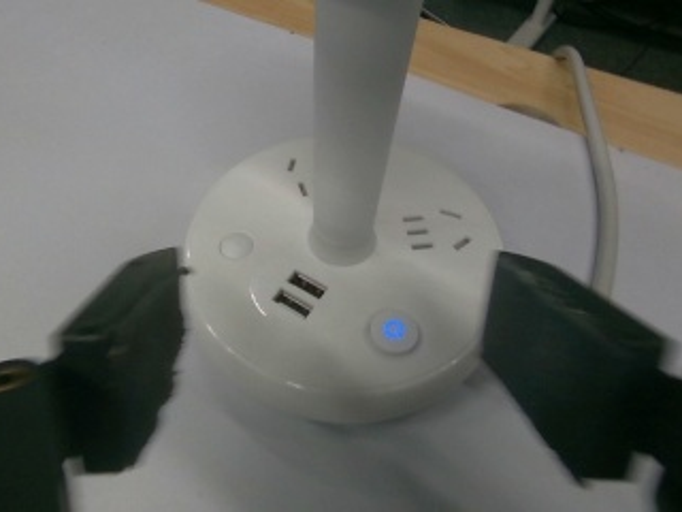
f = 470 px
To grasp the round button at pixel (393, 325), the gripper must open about 15 mm.
